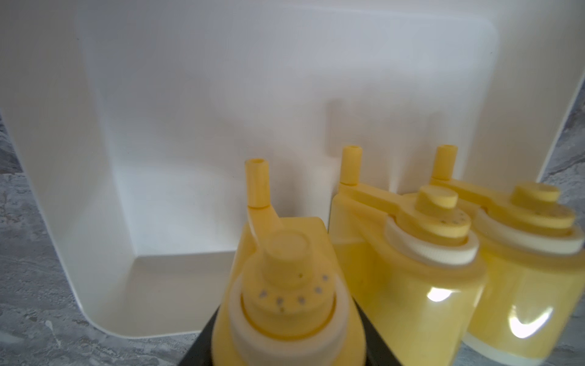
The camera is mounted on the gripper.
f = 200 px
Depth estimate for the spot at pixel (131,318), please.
5 in.
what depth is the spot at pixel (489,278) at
4 in.
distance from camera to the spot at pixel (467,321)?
3 in.
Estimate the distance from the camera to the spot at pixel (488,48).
5 in.
